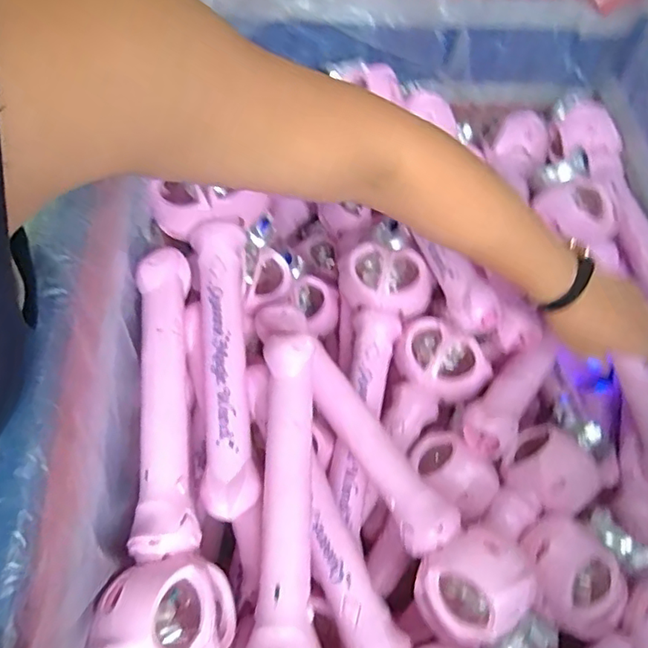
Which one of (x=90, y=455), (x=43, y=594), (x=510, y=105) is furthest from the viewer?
(x=510, y=105)

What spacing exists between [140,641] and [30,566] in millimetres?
101

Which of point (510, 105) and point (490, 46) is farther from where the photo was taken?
point (510, 105)

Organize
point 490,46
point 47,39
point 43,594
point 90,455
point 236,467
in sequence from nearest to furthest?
point 47,39, point 43,594, point 90,455, point 236,467, point 490,46

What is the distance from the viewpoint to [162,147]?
237mm

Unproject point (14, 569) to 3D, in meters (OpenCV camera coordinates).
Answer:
(-0.158, 0.126, 0.284)

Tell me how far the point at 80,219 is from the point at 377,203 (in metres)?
0.205

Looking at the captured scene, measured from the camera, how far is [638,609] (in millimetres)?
471

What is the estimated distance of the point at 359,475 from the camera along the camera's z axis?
1.660 ft

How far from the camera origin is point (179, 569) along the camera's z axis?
38.3 centimetres

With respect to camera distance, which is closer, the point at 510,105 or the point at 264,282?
the point at 264,282

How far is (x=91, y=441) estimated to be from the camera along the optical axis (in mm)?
367

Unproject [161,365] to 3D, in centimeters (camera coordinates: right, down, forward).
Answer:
(-13.6, 3.5, 46.7)

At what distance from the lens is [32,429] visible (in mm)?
314

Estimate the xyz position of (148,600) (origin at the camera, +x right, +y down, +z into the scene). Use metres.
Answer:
(-0.115, 0.182, 0.365)

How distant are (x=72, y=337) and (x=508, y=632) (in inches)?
14.78

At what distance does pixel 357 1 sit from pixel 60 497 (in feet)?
1.861

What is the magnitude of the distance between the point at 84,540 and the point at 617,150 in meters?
0.700

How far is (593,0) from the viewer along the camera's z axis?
624 millimetres

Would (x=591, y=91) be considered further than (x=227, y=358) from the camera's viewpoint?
Yes

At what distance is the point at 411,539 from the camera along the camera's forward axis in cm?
45.2

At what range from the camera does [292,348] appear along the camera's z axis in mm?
468

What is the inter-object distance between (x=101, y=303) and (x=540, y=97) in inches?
25.08
